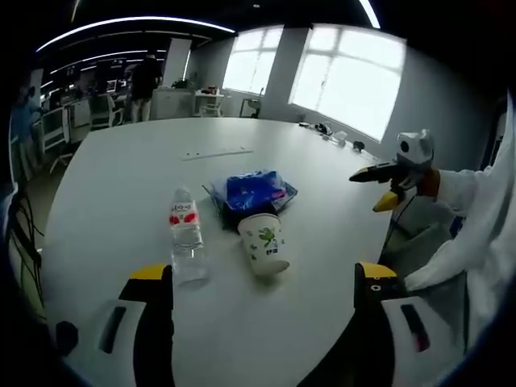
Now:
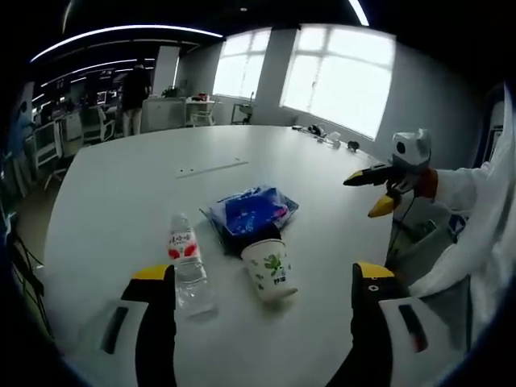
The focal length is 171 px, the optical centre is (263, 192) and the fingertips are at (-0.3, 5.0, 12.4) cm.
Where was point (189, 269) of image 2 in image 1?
[187, 234]
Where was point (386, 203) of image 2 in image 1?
[390, 199]
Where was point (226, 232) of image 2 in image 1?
[226, 208]
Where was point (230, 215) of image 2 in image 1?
[231, 191]
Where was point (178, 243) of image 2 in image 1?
[179, 211]
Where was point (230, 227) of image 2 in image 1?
[230, 202]
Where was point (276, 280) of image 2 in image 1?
[268, 251]
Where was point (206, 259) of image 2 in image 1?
[205, 230]
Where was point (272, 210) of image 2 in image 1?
[271, 192]
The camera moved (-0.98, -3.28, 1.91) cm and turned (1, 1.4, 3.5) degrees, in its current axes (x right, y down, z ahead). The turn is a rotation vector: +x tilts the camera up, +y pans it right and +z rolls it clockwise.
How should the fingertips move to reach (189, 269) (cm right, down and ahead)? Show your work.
Same point in image 1: (187, 234)
Lens distortion: too large to triangulate
Depth ≈ 19.7 cm
Right of the camera ≈ -10.0 cm
Down from the camera ≈ 10.4 cm
Offset = (right, down, depth) - fingertips = (-10.0, 10.4, 19.7) - (-0.3, 5.0, 12.4) = (-9.7, 5.4, 7.3) cm
Would the fingertips close on that exact spot? no
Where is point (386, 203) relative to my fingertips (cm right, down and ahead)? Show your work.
Same point in image 1: (390, 199)
Lens distortion: too large to triangulate
Depth ≈ 22.6 cm
Right of the camera ≈ 20.1 cm
Down from the camera ≈ 1.9 cm
Offset = (right, down, depth) - fingertips = (20.1, 1.9, 22.6) - (-0.3, 5.0, 12.4) = (20.4, -3.1, 10.2) cm
Would the fingertips close on that exact spot? no
